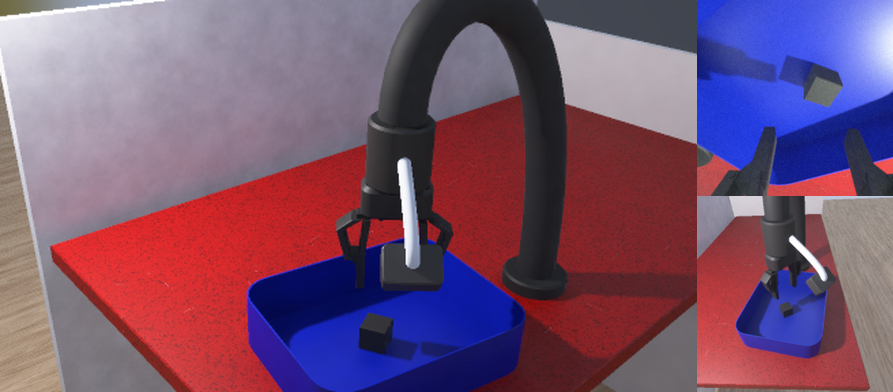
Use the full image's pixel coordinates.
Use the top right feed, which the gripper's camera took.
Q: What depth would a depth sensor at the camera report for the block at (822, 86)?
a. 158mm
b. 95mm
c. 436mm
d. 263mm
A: a.
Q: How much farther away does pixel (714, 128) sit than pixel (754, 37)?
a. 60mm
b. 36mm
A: b.
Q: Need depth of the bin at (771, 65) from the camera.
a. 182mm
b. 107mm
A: a.
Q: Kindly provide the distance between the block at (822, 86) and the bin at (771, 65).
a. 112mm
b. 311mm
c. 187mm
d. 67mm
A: d.
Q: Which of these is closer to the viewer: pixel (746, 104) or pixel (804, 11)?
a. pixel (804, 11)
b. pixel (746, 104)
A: a.
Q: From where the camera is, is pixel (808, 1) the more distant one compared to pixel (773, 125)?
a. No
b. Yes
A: a.
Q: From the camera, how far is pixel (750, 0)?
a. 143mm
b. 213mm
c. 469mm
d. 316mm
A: a.
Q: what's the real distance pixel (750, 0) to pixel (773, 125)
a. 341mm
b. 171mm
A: b.
